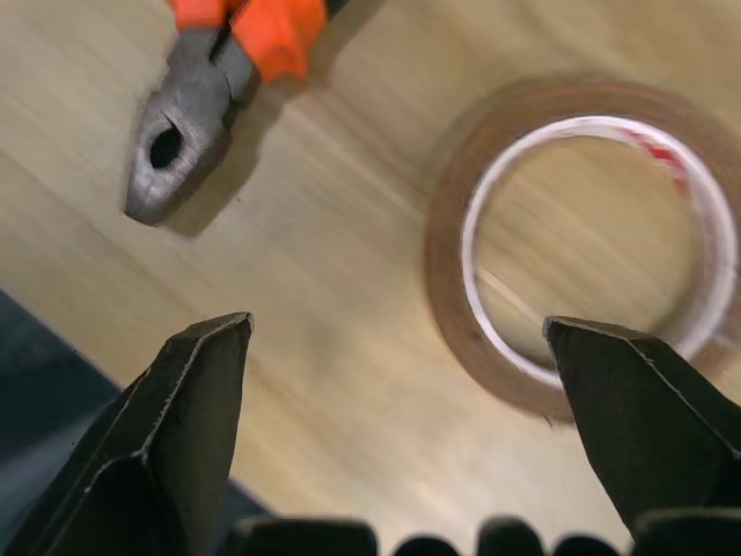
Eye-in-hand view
To keep a napkin apart from the steel, which side of the photo, left or right, should it be placed on?
Answer:
Right.
Suppose the camera were aimed squarely at the steel. Which way, right or left, should it pan to center the tape?
Answer:
Right.
